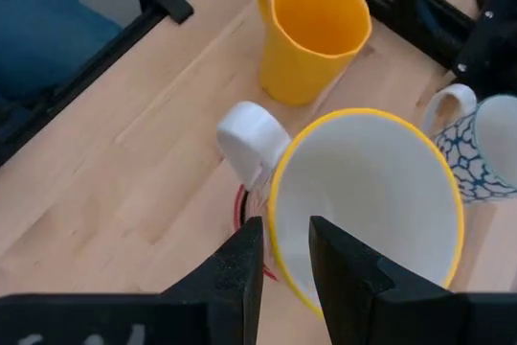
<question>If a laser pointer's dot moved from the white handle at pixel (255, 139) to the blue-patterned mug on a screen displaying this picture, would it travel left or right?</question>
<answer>right</answer>
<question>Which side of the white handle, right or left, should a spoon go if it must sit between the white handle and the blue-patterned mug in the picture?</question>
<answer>right</answer>
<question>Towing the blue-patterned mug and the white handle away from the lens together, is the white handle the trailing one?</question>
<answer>yes</answer>
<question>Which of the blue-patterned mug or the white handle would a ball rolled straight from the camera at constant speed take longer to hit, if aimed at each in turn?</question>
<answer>the blue-patterned mug</answer>
